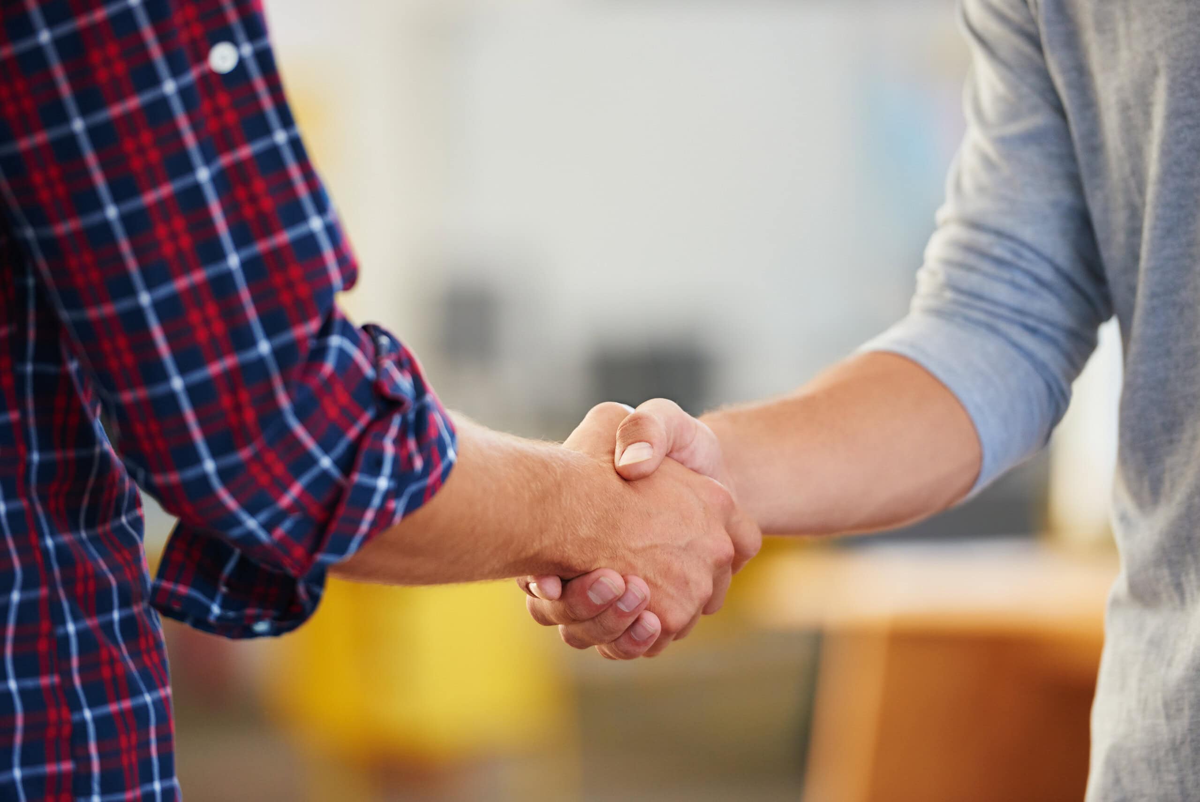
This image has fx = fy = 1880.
| the shirt cuff @ (357, 519) depth value | 97.3 centimetres |
| the spot at (238, 202) depth value | 94.7 centimetres |
| the spot at (84, 202) depth value | 91.8 centimetres |
| the spot at (635, 557) depth value | 123.9 centimetres |
| the spot at (1161, 62) depth value | 112.0 centimetres |
| real distance the shirt cuff @ (357, 519) to the spot at (1161, 62) | 54.9 centimetres |
